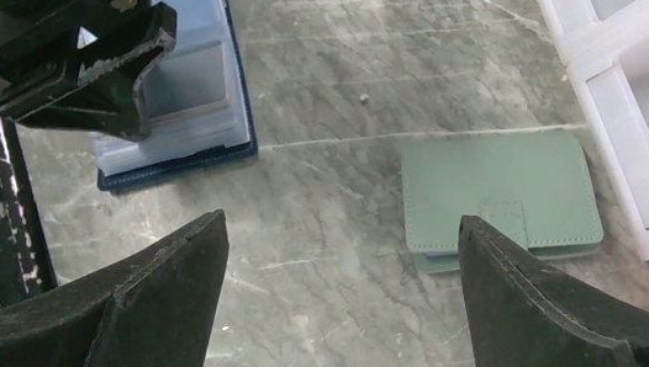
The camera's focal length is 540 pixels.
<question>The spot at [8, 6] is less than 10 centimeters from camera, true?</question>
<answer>no</answer>
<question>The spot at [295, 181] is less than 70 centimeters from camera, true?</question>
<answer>yes</answer>
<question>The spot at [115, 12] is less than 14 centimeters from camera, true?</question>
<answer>no</answer>
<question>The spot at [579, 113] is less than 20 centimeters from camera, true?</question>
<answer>no</answer>
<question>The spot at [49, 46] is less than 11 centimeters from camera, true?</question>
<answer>no</answer>
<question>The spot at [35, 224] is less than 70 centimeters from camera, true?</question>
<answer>yes</answer>
